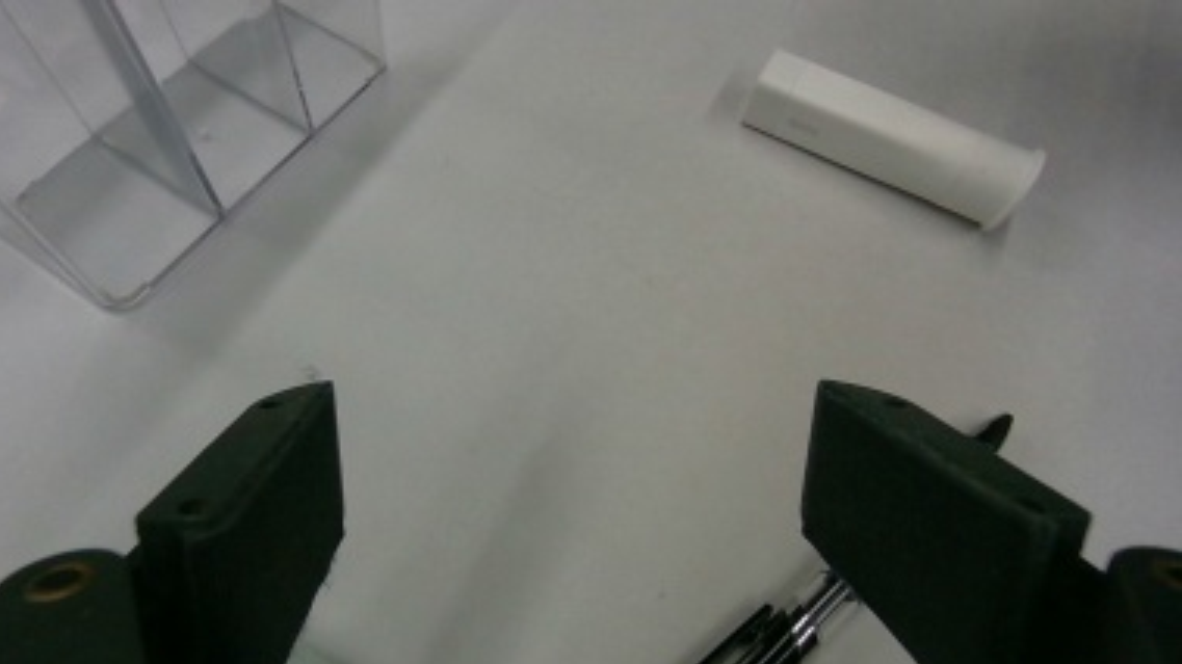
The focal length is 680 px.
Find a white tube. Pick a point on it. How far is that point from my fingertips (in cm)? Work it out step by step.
Where the fingertips would meet: at (578, 419), depth ≈ 11.4 cm
White tube: at (843, 120), depth ≈ 21.7 cm
Forward = object depth - fingertip depth = 21.7 - 11.4 = 10.3 cm
Right of the fingertips ≈ 9.5 cm
Down from the fingertips ≈ -9.0 cm
Straight-line distance = sqrt(forward^2 + right^2 + down^2) = sqrt(10.3^2 + 9.5^2 + (-9.0)^2) = 16.7 cm
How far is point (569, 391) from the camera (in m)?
0.193
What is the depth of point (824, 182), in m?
0.231
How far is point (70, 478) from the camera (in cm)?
17.4
